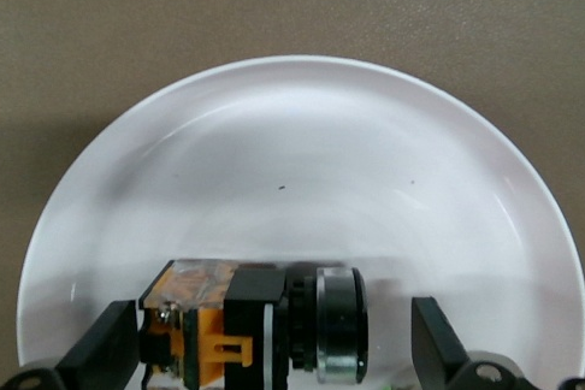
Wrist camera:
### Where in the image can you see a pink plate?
x=302, y=147

